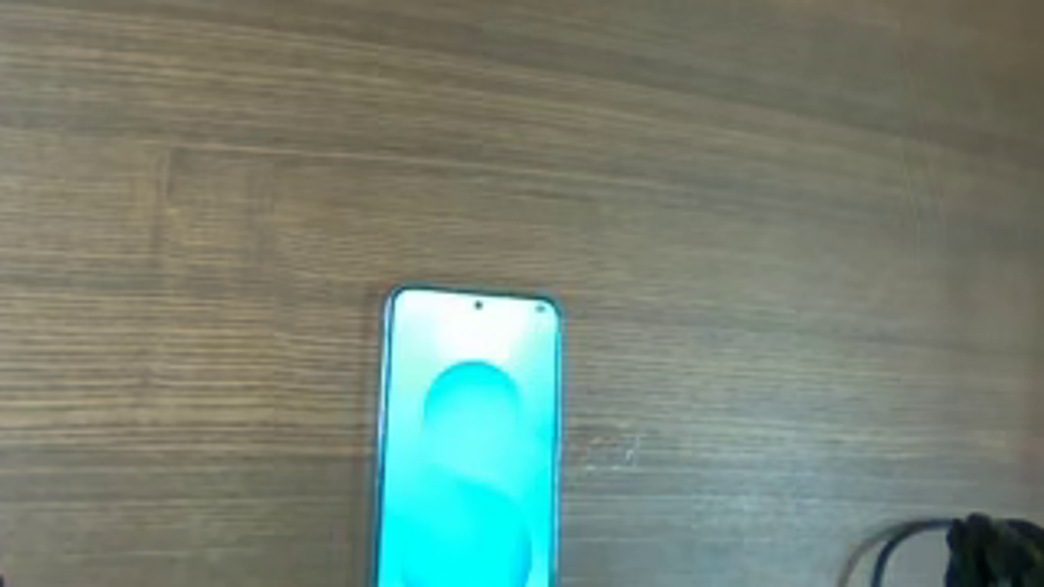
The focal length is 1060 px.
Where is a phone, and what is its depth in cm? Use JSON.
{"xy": [471, 347], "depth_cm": 38.9}
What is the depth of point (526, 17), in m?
0.433
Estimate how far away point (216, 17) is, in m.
0.379
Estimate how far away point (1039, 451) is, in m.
0.511
